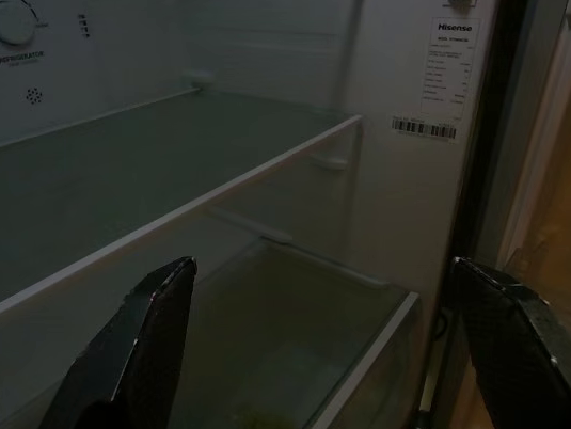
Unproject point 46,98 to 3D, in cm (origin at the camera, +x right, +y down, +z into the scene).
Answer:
(-26.2, -12.7, 46.6)

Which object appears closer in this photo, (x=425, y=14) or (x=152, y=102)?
(x=425, y=14)

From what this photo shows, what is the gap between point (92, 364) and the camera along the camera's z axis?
0.070 m

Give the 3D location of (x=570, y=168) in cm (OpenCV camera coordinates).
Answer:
(28.0, -4.6, 40.5)

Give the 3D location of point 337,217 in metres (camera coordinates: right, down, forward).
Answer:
(0.071, 0.003, 0.569)

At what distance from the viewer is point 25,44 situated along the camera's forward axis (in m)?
0.437

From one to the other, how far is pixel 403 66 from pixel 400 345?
336mm

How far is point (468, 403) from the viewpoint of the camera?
1.934 feet

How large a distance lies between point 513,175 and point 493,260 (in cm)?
10.0

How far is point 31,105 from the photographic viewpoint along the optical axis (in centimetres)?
45.5

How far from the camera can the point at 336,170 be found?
540 mm

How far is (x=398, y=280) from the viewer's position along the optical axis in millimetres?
561

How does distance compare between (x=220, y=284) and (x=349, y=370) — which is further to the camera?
(x=220, y=284)

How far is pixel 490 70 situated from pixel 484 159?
3.61 inches

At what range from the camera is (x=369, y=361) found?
0.449 metres

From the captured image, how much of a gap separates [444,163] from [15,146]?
1.489 ft

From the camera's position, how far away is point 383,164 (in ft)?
1.657

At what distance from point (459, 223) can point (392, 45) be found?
8.51 inches

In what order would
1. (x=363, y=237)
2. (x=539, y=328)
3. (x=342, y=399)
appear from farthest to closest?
(x=363, y=237)
(x=342, y=399)
(x=539, y=328)

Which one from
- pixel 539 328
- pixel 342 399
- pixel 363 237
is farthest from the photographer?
pixel 363 237

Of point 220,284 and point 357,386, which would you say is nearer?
point 357,386

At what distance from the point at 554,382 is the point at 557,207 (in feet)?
1.405

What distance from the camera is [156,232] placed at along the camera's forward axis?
0.936ft
